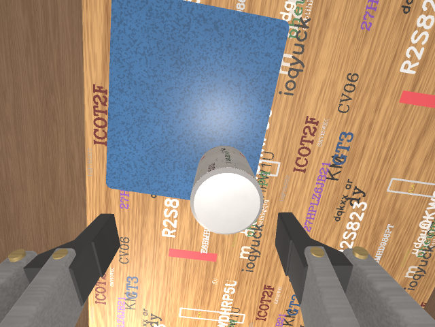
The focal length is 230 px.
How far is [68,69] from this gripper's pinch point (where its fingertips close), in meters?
1.007

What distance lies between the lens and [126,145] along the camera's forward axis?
12.54 inches

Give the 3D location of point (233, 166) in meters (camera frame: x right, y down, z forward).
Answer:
(0.016, 0.003, 0.223)

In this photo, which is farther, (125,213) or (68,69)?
(68,69)

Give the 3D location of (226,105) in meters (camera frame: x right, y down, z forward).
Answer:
(0.012, -0.077, 0.304)

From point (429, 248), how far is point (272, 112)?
35.0 cm

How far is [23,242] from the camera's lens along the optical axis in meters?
1.069

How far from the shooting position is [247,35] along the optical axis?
28.1 centimetres

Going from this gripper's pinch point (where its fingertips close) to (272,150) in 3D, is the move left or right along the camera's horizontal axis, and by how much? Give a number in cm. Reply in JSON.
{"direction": "right", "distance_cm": 8.9}

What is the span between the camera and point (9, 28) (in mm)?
816

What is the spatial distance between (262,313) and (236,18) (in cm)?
46.8

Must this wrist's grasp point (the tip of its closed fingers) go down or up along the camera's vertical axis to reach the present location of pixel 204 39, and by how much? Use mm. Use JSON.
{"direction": "up", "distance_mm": 186}

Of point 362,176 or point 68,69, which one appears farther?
point 68,69

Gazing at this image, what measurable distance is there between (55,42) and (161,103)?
2.706ft

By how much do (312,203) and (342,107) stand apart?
145 millimetres

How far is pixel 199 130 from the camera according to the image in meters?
0.313

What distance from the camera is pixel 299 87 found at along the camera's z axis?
299 millimetres

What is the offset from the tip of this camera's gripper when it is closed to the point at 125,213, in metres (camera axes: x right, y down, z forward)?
(-0.132, 0.045, 0.240)

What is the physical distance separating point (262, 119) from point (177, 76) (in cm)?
12.6

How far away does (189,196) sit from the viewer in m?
0.342

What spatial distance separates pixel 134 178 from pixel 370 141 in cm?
34.3

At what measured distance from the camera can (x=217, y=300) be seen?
399 mm

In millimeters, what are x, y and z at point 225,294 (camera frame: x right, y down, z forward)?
(14, 227, 395)

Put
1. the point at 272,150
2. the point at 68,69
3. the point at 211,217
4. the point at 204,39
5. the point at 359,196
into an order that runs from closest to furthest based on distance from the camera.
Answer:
the point at 211,217
the point at 204,39
the point at 272,150
the point at 359,196
the point at 68,69

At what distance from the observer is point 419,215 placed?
1.164 ft

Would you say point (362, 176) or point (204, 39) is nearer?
point (204, 39)

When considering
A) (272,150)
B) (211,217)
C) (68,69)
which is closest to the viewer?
(211,217)
